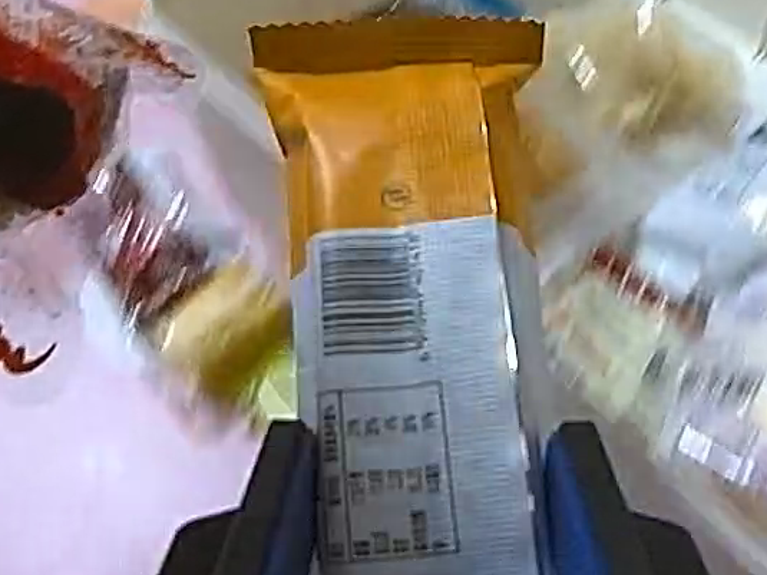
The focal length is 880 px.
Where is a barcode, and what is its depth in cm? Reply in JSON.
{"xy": [367, 274], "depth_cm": 13.4}
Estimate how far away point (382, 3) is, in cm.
37.1
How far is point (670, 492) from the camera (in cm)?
17.7
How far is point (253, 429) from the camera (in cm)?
27.8
